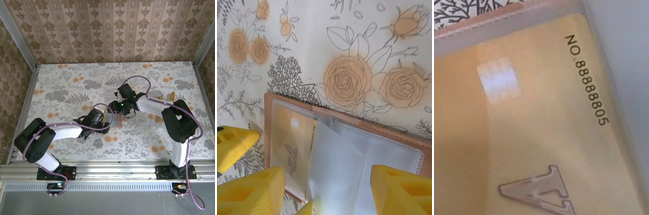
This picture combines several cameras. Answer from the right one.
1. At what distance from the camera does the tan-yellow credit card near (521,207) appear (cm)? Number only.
9.2
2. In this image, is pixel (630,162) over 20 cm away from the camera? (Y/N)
N
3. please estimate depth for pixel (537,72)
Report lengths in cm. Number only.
10.1
